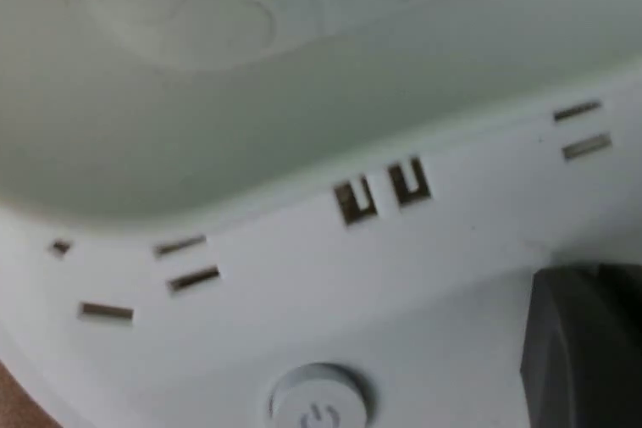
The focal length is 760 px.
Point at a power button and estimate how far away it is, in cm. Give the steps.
Location: (318, 403)
Opposite edges: (269, 395), (364, 395)
Size in pixels = 364 - 269 = 95 px
Physical size ≈ 1.5 cm
Distance from the camera = focal length × physical size / size in pixels = 760 × 1.5 / 95 = 12.0 cm
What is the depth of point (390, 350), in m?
0.124
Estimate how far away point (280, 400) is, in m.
0.122
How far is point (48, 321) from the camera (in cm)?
11.9
